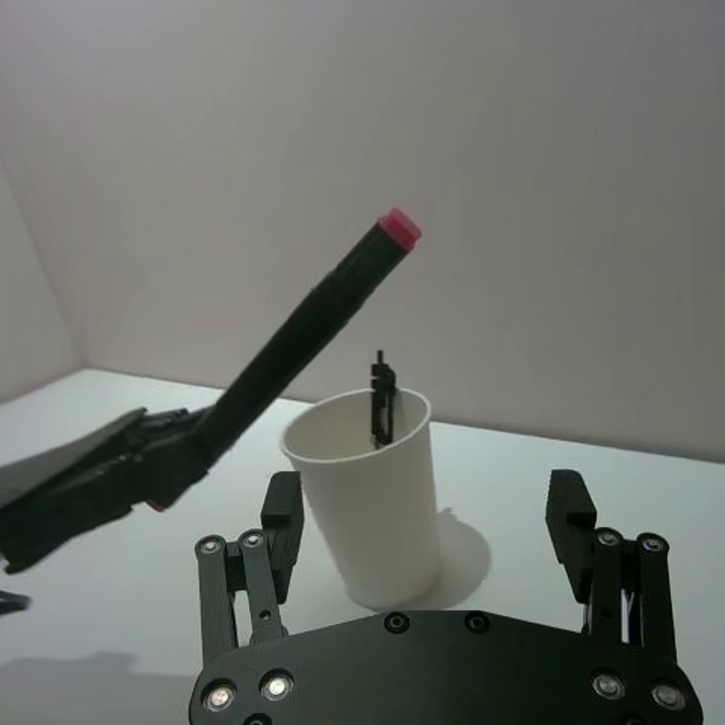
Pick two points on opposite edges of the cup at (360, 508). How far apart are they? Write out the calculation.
Actual size ≈ 13.0 cm
Edge pixels: (354, 392), (366, 606)
Size in pixels = sqrt((366 - 354)^2 + (606 - 392)^2) = 214 px
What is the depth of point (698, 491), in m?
0.400
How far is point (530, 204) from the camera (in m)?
0.431
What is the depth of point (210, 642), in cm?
12.6
